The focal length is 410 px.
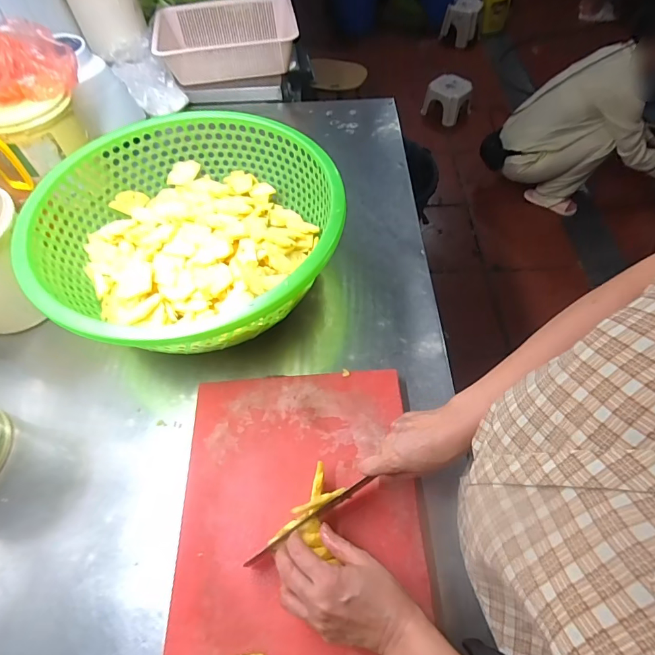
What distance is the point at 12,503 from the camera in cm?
55.4

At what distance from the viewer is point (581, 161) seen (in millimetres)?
1664

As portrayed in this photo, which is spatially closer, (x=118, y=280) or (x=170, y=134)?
(x=118, y=280)

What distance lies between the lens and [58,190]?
2.184ft

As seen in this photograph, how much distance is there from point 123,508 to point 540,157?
187.1 cm

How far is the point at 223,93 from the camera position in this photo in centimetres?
104.3

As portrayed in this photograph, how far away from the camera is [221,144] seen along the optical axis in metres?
0.767

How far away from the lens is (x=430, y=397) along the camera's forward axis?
0.614 meters

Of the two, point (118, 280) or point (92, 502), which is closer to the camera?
point (92, 502)

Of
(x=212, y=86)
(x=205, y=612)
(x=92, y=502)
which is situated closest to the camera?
(x=205, y=612)

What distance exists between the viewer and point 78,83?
2.556 ft

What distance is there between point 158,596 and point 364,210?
713 mm

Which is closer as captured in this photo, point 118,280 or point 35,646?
point 35,646

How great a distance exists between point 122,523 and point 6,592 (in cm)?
14.0

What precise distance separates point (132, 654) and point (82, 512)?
0.593 feet

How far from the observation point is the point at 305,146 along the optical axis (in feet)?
2.254

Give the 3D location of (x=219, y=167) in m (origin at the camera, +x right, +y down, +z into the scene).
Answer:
(-0.205, -0.304, 0.796)

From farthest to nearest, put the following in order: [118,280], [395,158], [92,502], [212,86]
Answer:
[212,86] > [395,158] > [118,280] > [92,502]

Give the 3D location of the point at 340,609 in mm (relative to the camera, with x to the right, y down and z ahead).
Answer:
(13, 264, 381)

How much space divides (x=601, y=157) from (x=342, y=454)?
175.6 cm

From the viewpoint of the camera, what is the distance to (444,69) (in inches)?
91.20

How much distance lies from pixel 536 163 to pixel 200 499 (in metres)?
1.812

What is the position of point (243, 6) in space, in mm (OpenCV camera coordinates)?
(-218, -833, 1089)
